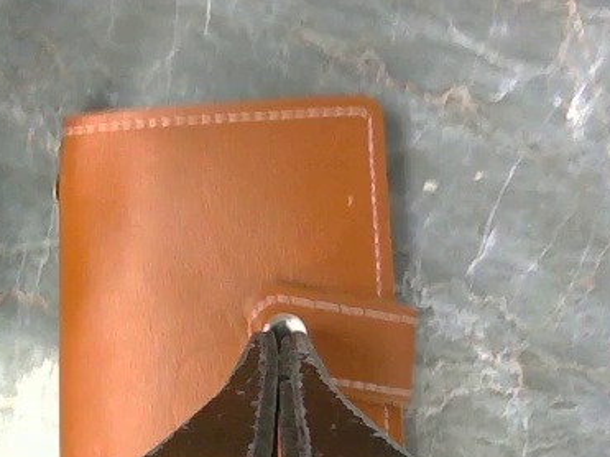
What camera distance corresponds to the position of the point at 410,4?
0.178 metres

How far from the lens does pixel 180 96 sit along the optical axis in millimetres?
179

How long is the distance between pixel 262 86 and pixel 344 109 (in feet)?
0.078

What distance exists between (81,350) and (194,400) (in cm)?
2.9

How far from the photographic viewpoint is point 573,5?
0.177 metres

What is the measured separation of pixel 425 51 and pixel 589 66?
4.0cm

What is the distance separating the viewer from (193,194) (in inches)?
6.49

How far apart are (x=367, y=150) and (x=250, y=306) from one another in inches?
1.77

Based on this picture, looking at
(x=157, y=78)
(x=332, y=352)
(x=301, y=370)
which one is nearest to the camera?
(x=301, y=370)

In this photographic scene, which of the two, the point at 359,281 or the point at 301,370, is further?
the point at 359,281

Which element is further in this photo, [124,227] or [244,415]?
[124,227]

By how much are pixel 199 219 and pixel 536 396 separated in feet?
0.300

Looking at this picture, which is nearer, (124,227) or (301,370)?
(301,370)

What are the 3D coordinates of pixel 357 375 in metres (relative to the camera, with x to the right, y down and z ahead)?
(0.012, 0.033, 0.158)

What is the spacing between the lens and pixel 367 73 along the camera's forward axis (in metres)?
0.178

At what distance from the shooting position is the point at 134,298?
0.533 feet

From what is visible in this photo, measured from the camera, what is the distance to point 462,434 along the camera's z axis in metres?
0.171

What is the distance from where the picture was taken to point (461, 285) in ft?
0.569

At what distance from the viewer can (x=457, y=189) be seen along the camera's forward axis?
0.175 metres

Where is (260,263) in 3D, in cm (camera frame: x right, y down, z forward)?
(-1.0, 0.8, 16.3)

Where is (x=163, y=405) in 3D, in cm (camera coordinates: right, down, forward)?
(-3.2, 4.0, 16.0)

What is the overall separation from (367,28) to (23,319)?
113 mm

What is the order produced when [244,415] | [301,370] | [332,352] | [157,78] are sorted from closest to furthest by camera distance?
[244,415] < [301,370] < [332,352] < [157,78]
